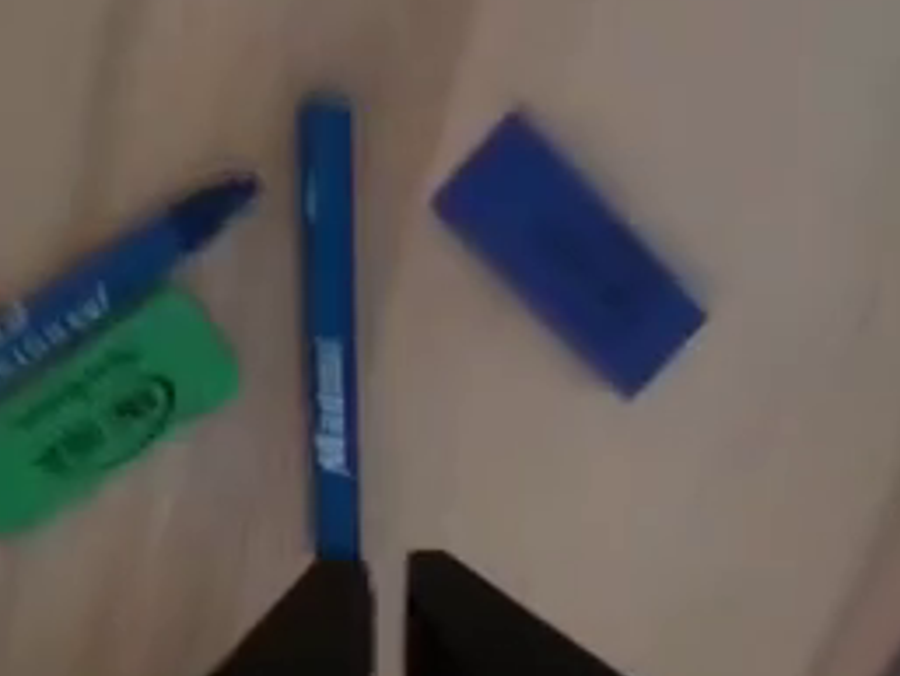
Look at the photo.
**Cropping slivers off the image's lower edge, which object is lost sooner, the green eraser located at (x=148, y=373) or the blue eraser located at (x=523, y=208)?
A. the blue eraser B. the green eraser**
B

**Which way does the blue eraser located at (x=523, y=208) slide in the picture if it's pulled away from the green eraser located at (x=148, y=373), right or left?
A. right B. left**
A

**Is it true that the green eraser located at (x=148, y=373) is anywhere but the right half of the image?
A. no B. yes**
B

